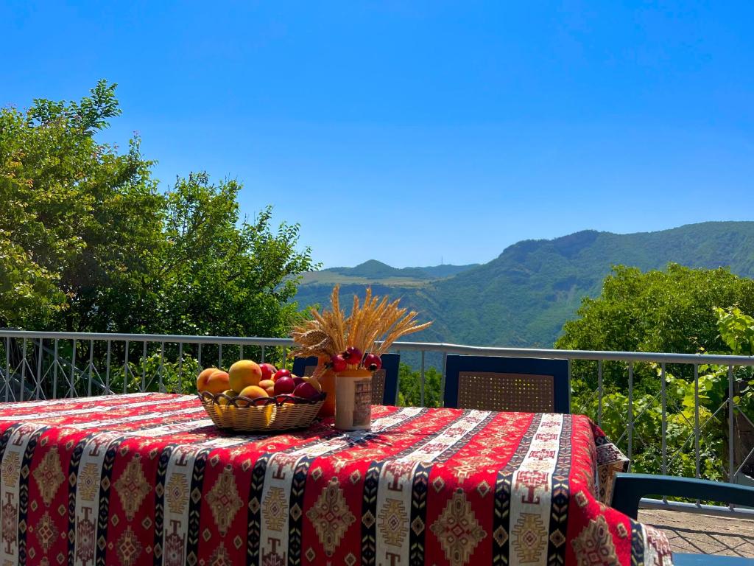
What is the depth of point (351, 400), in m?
1.636
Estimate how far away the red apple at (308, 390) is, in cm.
161.5
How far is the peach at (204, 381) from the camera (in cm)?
168.4
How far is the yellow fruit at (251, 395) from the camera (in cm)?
154.7
